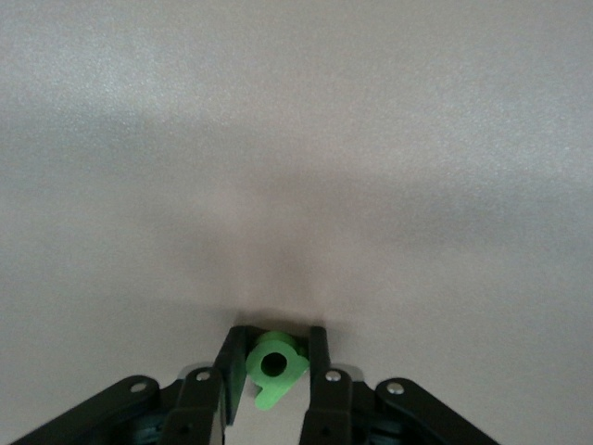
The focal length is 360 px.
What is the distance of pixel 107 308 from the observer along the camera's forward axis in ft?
0.510

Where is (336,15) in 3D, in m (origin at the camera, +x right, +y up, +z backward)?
(0.014, 0.076, -0.129)

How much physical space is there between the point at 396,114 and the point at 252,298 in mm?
94

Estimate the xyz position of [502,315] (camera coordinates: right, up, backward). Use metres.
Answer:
(0.086, -0.038, -0.151)

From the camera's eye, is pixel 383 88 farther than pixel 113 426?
Yes

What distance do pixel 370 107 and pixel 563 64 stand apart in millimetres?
72

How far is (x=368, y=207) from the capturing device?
0.470 ft

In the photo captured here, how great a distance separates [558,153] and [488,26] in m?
0.055

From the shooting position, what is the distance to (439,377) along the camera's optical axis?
0.519 ft

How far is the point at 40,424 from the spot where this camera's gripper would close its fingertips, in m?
0.116

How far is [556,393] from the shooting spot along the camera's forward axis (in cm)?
15.8

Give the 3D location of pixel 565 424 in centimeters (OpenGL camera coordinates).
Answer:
(12.0, -8.9, -16.1)

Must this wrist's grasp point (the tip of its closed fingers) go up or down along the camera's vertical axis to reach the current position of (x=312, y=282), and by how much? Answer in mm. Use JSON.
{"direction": "up", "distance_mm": 39}

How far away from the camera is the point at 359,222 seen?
0.474 feet

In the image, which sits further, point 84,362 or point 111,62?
point 84,362

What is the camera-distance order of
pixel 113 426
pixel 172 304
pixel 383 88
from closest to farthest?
pixel 113 426
pixel 383 88
pixel 172 304

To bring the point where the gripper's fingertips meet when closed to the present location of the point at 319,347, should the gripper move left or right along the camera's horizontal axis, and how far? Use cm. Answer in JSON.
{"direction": "right", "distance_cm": 1.8}

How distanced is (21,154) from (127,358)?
0.315ft

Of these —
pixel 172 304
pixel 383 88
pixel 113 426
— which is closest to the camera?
pixel 113 426

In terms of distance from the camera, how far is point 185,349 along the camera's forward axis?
0.520 feet

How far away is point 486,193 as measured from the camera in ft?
0.462

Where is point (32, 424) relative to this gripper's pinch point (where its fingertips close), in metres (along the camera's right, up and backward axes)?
(-0.116, -0.031, -0.004)

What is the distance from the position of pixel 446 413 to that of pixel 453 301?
0.200 feet

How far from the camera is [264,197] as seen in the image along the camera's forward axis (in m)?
0.143

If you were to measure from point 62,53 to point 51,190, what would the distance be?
0.053m

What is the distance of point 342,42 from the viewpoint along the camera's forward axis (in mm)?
131

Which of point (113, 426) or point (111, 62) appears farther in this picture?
point (111, 62)
